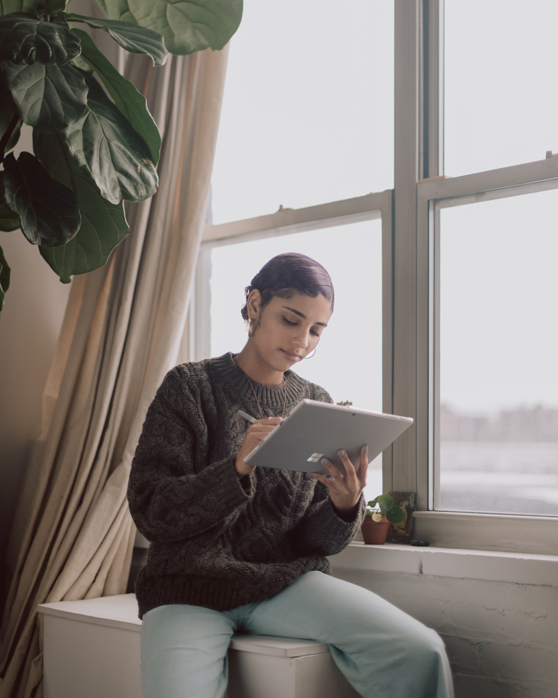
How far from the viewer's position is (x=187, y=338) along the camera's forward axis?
7.25ft

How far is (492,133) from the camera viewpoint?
1714 mm

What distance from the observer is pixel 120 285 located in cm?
202

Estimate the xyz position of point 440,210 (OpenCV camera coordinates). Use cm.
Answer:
(45, -39, 176)

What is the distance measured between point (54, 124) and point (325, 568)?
3.41 ft

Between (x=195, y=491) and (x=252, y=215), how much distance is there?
1224 millimetres

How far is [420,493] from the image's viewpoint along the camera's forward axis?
1683 mm

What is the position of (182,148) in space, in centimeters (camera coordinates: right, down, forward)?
(-32, -66, 207)

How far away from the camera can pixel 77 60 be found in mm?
1163

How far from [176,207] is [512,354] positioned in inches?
45.3

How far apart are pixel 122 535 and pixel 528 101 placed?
1.66m

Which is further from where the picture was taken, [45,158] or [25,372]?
[25,372]

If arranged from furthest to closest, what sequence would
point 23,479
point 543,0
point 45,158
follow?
point 23,479
point 543,0
point 45,158

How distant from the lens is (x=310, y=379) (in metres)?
1.95

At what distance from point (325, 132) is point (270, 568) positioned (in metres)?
1.37

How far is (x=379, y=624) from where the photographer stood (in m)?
1.17

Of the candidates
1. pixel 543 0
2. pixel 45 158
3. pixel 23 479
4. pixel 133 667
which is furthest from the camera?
pixel 23 479

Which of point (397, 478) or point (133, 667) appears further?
point (397, 478)

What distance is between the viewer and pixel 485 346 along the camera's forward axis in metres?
1.65

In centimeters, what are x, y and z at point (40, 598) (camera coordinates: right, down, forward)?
(-67, 70, 175)

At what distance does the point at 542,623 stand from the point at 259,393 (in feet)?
2.59

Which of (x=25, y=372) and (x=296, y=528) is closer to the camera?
(x=296, y=528)

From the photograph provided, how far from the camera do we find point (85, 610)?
155 cm
